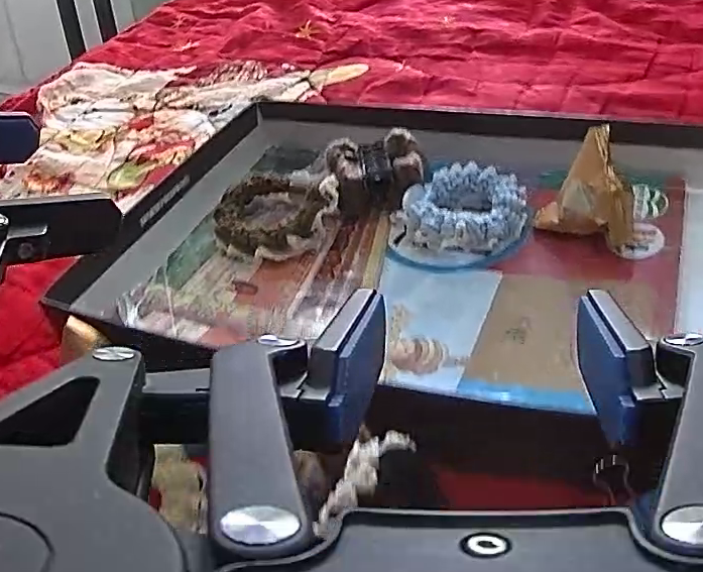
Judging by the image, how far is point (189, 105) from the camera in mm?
600

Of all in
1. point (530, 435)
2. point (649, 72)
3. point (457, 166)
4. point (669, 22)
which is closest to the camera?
point (530, 435)

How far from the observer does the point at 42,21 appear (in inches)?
100.55

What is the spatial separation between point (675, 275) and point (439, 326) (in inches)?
4.49

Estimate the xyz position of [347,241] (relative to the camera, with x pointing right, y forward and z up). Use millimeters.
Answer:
(-2, 403, 24)

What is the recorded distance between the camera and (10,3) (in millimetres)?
2612

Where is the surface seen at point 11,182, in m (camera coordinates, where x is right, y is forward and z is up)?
(-0.262, 0.533, 0.066)

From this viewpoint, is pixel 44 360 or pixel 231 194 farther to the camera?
pixel 231 194

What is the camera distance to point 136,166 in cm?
52.4

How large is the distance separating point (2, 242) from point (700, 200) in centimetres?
33.9

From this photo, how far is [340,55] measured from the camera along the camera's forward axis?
2.085 feet

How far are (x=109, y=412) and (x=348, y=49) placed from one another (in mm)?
599

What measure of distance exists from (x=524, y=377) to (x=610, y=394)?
209mm

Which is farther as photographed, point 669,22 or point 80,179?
point 669,22

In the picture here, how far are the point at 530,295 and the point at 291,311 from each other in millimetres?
113

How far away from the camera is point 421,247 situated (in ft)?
1.276

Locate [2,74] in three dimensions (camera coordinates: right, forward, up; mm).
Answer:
(-1529, 2898, 814)

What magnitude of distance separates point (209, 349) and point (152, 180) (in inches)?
9.05

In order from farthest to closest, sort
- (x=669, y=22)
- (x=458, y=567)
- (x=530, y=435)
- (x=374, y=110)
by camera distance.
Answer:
(x=669, y=22), (x=374, y=110), (x=530, y=435), (x=458, y=567)

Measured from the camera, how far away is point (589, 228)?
36.2cm

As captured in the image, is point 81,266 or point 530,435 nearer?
point 530,435

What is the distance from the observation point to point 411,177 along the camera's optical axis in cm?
40.2

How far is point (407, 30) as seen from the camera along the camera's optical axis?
64.6cm
